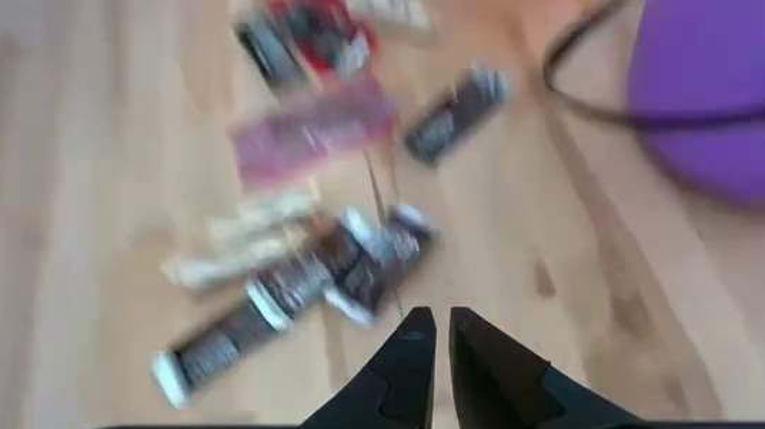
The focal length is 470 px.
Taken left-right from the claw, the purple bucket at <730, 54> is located 120 mm right.
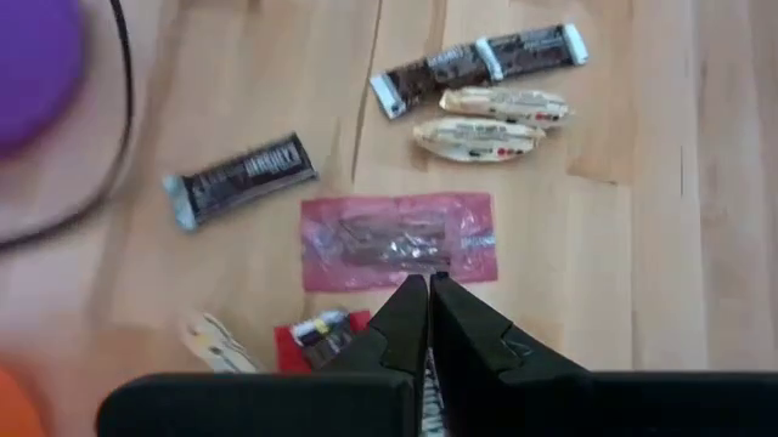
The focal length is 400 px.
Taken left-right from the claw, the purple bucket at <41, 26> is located 189 mm left.
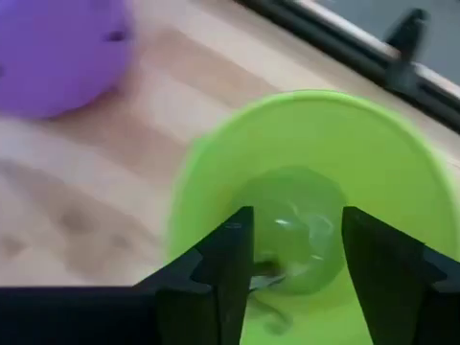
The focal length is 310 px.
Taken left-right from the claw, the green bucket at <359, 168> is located 43 mm right.
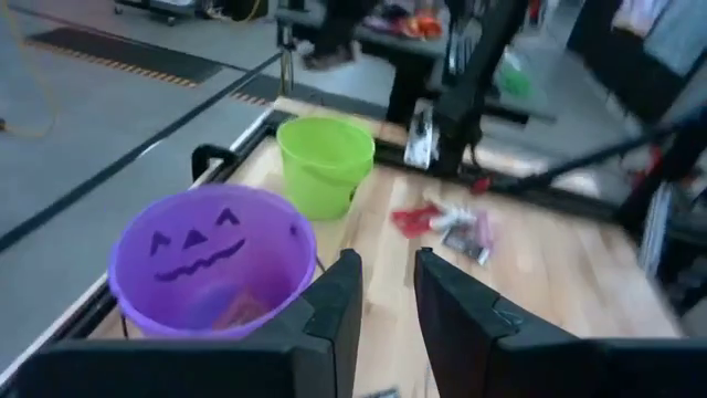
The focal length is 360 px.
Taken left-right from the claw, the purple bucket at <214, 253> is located 180 mm left.
